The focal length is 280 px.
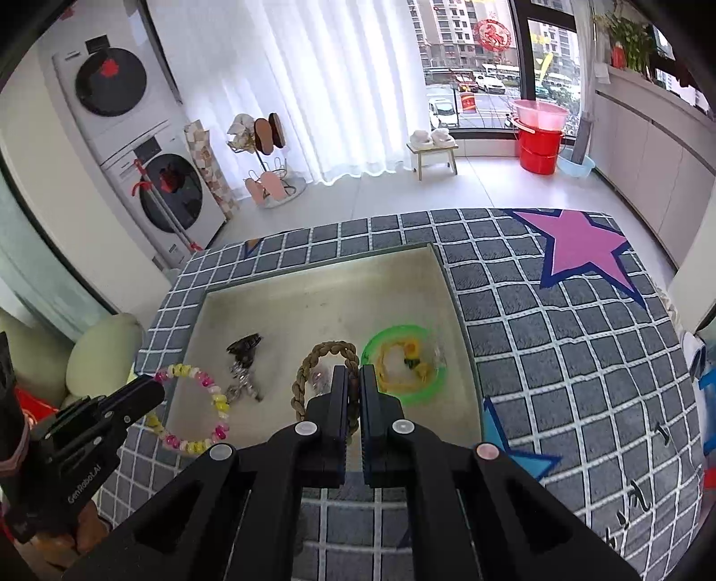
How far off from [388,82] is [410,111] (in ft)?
0.752

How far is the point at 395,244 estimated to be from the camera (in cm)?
33.9

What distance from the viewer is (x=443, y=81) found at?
1.228 meters

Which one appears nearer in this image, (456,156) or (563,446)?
(563,446)

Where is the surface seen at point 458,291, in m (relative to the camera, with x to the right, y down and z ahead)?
(0.112, -0.014, 0.273)

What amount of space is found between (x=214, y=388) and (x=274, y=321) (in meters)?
0.145

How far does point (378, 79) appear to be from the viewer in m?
1.176

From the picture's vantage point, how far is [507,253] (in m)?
0.284

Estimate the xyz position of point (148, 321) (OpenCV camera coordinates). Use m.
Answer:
(-0.810, 0.065, 0.888)

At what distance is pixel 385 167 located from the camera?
5.465ft

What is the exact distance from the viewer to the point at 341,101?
1.314 m

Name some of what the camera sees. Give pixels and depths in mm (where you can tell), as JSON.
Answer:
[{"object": "tray", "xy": [313, 272], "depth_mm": 307}, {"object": "braided rope bracelet", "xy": [313, 362]}]

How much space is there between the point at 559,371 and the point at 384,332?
169 mm

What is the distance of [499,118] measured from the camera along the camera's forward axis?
1356 millimetres

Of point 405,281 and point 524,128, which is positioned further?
point 524,128

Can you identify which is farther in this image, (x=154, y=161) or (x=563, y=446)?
(x=154, y=161)

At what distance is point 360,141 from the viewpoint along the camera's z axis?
1528 millimetres

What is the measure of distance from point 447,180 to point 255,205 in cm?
132.0
